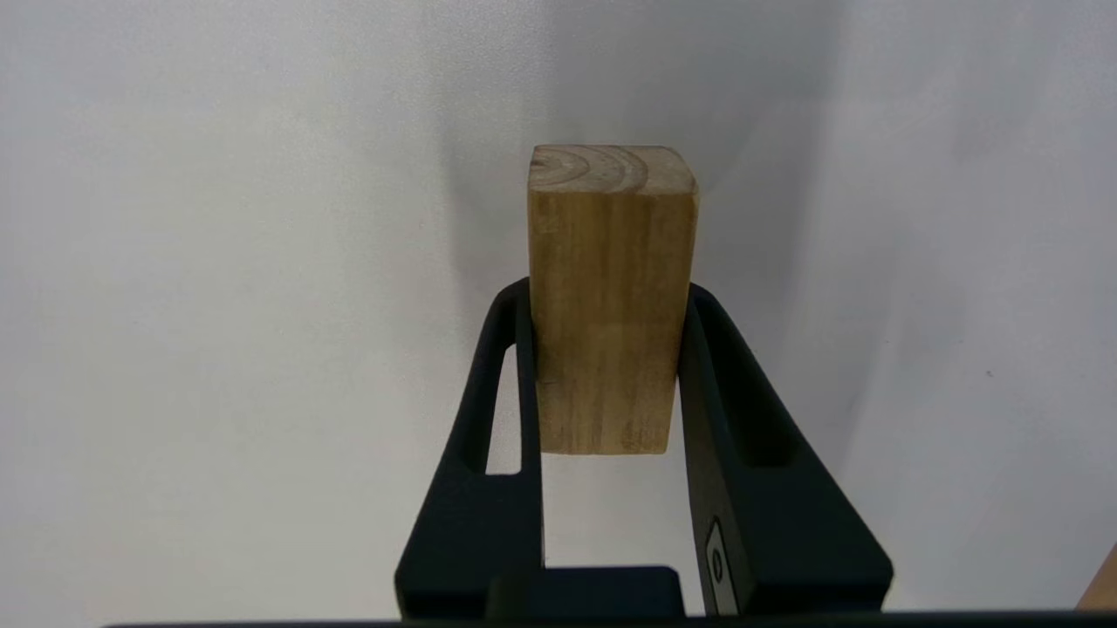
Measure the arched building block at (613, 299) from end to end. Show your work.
Actual size ≈ 6.3 cm
Edges: (613, 146), (613, 454)
Size in pixels = 454 − 146 = 308 px
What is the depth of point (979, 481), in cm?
17.6
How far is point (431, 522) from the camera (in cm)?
7.0
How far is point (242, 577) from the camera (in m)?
0.202
